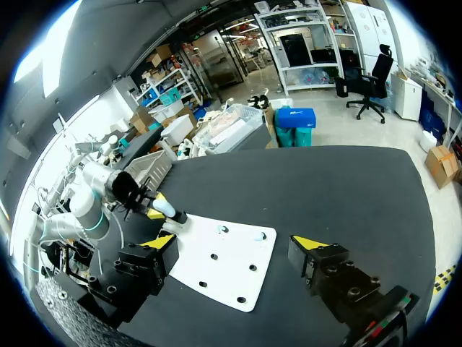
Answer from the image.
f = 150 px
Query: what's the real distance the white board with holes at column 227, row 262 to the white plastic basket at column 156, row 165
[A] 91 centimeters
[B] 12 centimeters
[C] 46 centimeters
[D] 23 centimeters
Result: C
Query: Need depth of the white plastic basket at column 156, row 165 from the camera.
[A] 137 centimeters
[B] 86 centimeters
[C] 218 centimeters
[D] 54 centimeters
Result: D
